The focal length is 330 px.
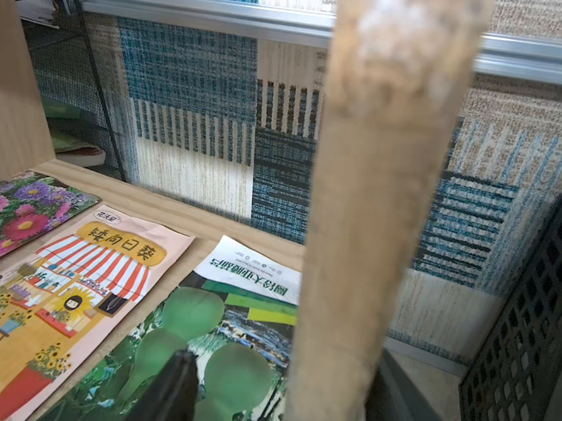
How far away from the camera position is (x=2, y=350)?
210 millimetres

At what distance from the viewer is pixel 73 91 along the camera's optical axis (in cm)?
53.5

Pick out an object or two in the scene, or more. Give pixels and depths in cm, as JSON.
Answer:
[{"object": "green bag", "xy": [231, 379], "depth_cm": 21.1}]

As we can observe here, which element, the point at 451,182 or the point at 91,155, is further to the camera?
the point at 91,155

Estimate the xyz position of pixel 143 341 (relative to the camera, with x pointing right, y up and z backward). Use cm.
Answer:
(-9.0, -7.9, -22.5)

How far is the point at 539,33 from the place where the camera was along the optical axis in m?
0.296

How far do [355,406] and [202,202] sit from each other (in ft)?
1.637

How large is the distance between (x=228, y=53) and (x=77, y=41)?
248mm

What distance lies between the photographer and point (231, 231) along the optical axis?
32.3 cm

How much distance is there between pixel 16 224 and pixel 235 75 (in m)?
0.283

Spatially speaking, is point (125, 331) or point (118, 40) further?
point (118, 40)

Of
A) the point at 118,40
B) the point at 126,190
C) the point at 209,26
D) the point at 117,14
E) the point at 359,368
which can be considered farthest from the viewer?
the point at 118,40

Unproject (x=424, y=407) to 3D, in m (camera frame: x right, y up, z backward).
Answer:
(0.031, -0.039, -0.075)

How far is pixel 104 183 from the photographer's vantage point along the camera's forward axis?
0.363 meters

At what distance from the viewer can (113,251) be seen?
283 millimetres

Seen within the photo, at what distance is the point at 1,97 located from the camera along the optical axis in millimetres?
325

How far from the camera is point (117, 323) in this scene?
0.768 ft

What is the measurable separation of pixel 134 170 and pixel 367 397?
574mm
